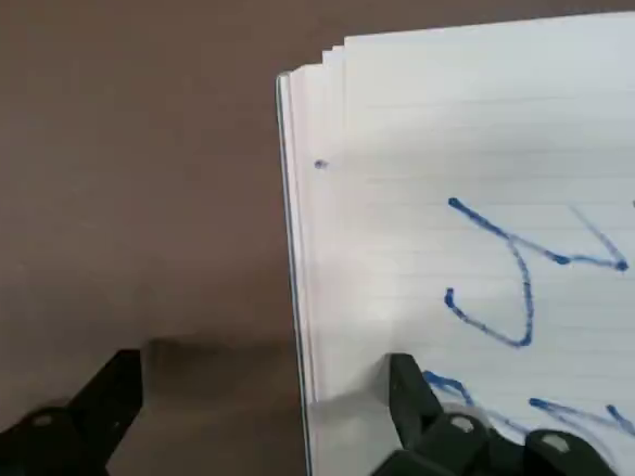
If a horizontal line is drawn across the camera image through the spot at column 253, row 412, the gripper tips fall above it.
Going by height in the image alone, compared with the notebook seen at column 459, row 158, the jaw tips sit lower.
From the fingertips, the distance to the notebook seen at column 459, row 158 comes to 0.097 m.
